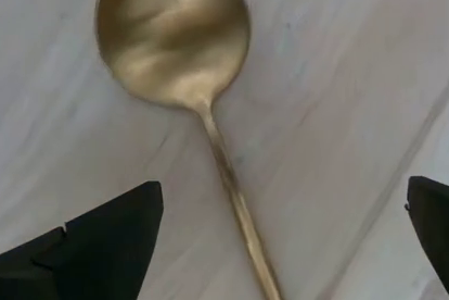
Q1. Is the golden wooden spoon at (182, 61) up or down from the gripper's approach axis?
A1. up

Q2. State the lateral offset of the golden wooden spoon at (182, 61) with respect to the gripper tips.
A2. 3.2 cm left

